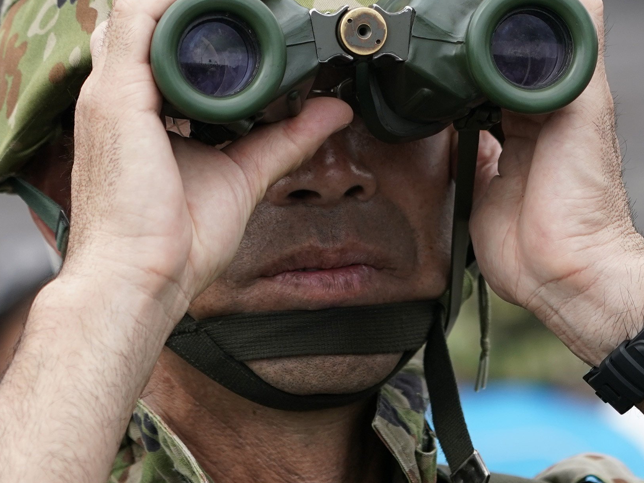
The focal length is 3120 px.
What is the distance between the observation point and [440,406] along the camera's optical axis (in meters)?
4.32

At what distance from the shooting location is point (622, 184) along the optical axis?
393 centimetres

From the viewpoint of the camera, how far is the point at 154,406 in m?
4.28

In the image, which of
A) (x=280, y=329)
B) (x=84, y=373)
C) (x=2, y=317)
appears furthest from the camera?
(x=2, y=317)

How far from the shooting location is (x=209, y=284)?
12.6 ft

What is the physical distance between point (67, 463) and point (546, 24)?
88 centimetres

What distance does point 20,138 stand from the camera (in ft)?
14.5

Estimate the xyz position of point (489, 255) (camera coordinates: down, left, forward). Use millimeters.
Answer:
(18, -217, 4046)

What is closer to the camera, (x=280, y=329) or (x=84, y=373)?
(x=84, y=373)

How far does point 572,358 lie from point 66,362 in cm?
820

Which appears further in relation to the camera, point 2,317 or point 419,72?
point 2,317

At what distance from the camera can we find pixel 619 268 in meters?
3.84

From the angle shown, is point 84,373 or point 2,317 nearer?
point 84,373

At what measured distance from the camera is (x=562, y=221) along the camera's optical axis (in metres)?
3.88

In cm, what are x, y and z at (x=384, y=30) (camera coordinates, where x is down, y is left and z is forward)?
(-25, -7, 373)

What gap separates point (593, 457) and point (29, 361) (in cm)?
135

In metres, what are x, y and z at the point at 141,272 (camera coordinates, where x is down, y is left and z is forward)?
(0.03, 0.20, 3.51)

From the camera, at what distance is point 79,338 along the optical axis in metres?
3.42

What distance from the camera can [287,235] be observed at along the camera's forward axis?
13.4 feet

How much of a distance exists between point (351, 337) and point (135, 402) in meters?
0.60

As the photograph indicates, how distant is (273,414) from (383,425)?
0.16m

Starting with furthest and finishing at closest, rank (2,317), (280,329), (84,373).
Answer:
(2,317) > (280,329) > (84,373)

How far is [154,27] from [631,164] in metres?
24.6
